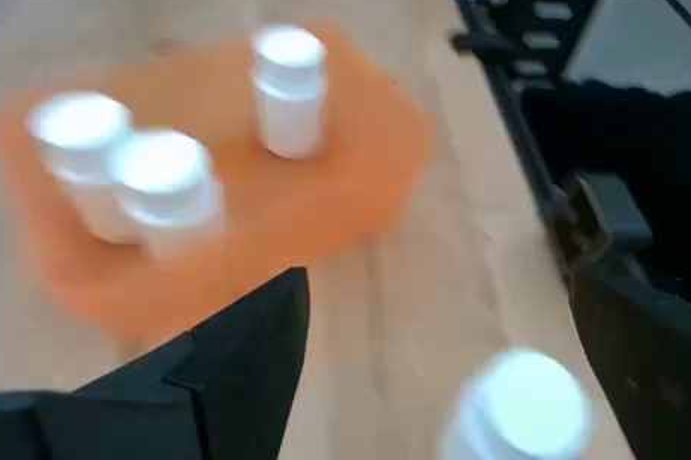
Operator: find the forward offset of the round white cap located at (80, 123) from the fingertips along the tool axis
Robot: 4.4 in
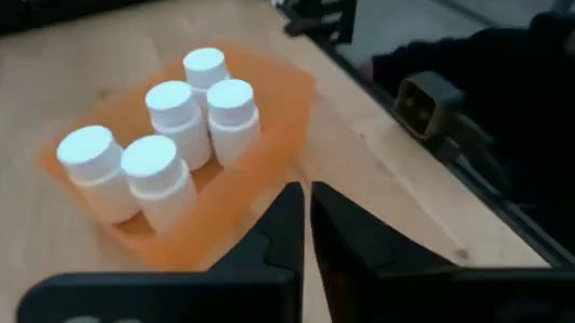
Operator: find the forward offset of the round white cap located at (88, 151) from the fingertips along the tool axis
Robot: 4.3 in
